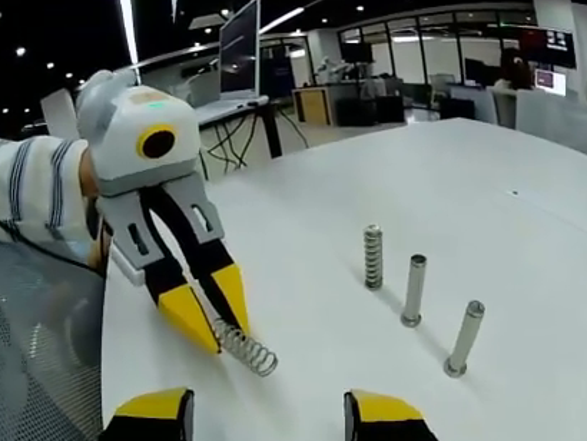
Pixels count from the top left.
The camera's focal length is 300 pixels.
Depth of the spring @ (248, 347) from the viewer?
163 mm
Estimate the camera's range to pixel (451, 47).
4242 mm
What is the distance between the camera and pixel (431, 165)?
542 mm
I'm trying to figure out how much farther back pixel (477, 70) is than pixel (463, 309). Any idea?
3749 mm
